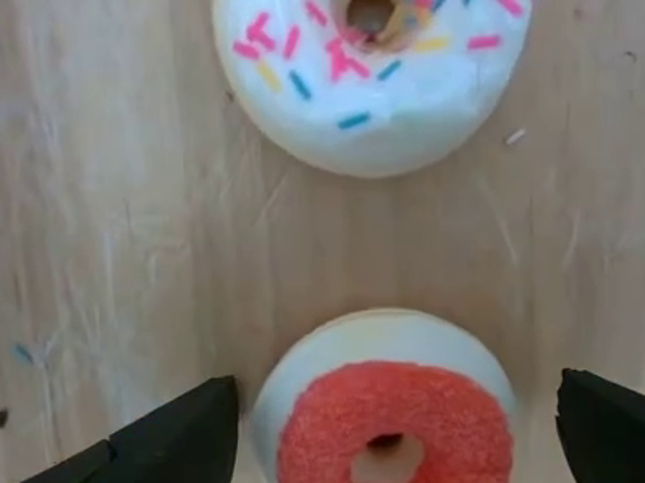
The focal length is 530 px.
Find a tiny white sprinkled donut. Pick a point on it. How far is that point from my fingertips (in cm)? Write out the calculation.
Where the fingertips would meet: pixel (394, 385), depth ≈ 11.0 cm
Tiny white sprinkled donut: pixel (367, 78), depth ≈ 7.5 cm
Ahead = object depth - fingertip depth = 7.5 - 11.0 = -3.5 cm
Right of the fingertips ≈ -0.7 cm
Down from the fingertips ≈ -5.0 cm
Distance = √(ahead² + right² + down²) = √((-3.5)² + (-0.7)² + (-5.0)²) = 6.1 cm
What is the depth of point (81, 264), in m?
0.10
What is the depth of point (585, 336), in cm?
11.5
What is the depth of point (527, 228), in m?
0.11
